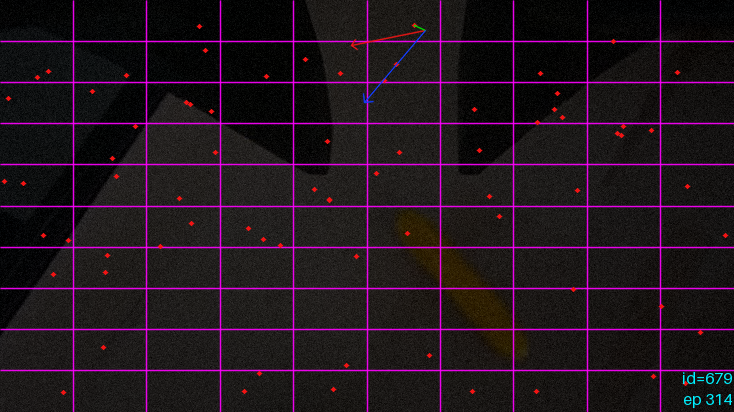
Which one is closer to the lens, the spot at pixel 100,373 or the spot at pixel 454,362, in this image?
spot at pixel 454,362

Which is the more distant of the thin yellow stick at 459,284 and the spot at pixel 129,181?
spot at pixel 129,181

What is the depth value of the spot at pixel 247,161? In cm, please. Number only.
25.1

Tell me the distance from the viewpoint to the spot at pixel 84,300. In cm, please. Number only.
24.8

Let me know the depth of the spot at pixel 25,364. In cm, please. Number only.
24.5

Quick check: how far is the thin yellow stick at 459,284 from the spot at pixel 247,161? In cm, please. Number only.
10.8

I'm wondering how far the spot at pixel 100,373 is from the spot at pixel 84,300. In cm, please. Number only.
3.2

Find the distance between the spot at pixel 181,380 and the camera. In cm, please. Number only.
22.6

